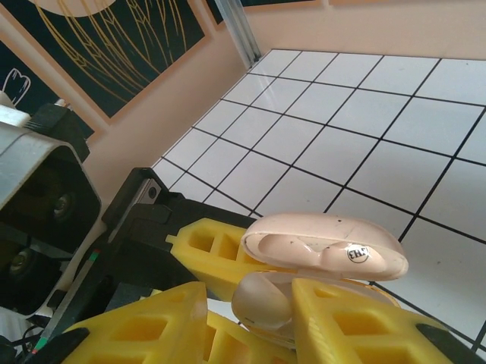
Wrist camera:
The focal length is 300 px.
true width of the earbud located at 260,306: 0.7 inches
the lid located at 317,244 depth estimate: 3.8 inches
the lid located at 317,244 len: 1.9 inches
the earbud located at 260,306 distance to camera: 3.5 inches
